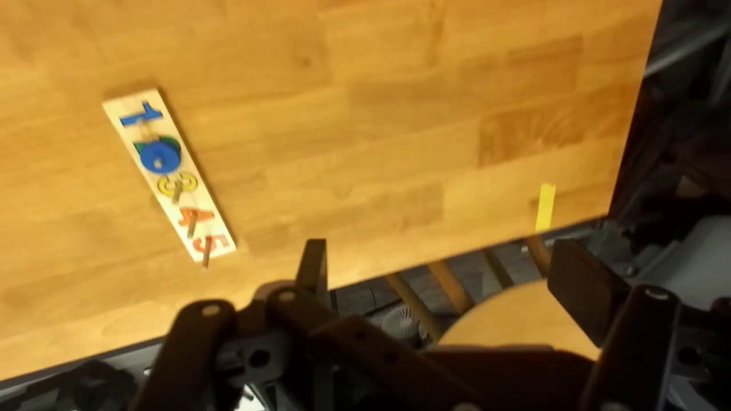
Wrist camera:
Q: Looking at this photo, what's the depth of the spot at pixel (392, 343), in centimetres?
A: 8.8 centimeters
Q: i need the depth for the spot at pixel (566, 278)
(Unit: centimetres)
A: 15.0 centimeters
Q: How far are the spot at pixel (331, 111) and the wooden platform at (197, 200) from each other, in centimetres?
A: 18.4 centimeters
